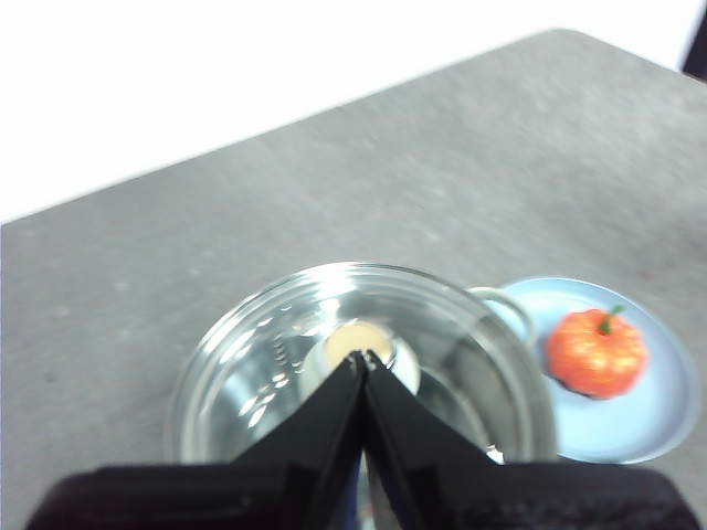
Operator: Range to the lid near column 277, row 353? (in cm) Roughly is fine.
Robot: 39 cm
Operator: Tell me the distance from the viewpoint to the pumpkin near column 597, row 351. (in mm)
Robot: 430 mm
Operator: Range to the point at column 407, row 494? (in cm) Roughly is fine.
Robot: 7 cm
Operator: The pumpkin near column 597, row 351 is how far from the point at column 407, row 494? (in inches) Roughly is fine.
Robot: 16 in
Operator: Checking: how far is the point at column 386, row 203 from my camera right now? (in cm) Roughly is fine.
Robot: 66 cm
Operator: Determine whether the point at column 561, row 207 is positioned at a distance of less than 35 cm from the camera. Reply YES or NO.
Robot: NO
